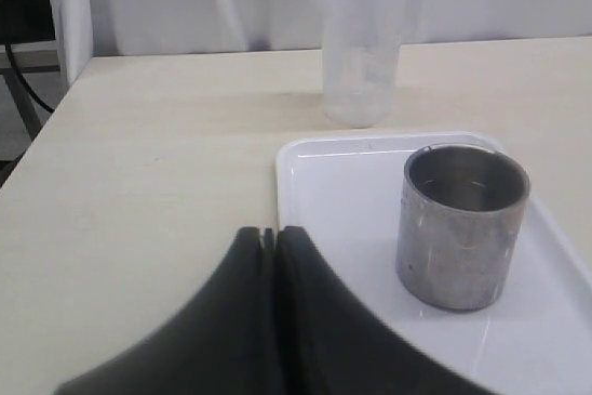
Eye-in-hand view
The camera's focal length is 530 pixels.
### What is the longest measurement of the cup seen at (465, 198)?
10.1 cm

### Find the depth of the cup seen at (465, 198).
34.2 cm

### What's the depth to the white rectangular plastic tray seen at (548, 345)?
30.9 cm

